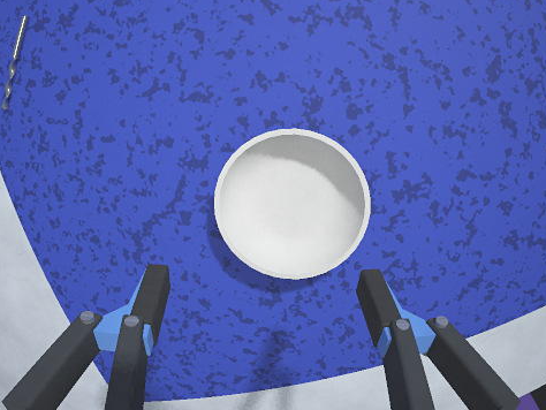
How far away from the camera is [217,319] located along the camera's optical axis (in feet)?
0.821

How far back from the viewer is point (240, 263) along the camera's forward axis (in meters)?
0.236

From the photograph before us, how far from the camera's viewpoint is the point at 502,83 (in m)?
0.187

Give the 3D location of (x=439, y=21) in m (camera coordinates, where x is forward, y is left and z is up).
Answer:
(0.181, -0.097, 0.103)

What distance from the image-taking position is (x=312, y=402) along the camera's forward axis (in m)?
0.266

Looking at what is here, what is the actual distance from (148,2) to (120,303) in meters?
0.210

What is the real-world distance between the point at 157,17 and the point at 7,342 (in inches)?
13.32

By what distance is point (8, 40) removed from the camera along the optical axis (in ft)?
0.680

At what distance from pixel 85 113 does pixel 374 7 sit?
0.191 metres

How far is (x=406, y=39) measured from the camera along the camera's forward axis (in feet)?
0.614

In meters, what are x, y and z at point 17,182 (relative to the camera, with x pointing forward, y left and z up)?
(0.238, 0.194, 0.015)

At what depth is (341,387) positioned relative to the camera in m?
0.259

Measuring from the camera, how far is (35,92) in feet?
0.711

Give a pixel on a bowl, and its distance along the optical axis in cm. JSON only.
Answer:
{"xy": [292, 204], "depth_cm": 21.7}
